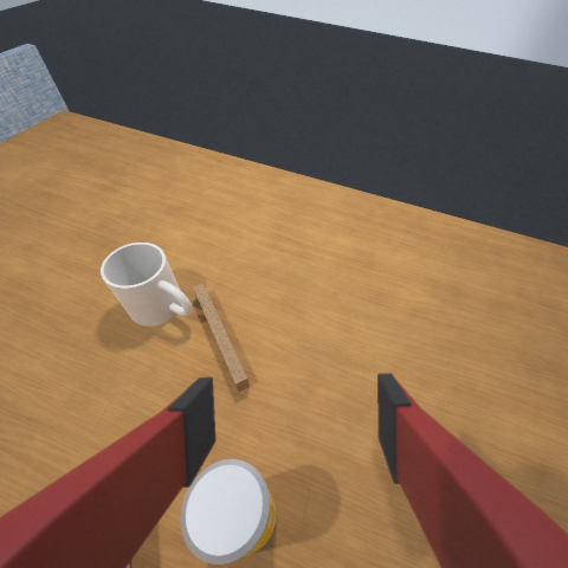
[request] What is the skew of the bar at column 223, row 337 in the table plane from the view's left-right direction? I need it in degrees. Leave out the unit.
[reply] 63
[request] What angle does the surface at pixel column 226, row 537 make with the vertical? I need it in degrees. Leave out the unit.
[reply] 90
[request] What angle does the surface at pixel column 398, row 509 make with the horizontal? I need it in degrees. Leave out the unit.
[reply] 0
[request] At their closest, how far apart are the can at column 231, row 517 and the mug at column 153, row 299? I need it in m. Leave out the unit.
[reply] 0.189
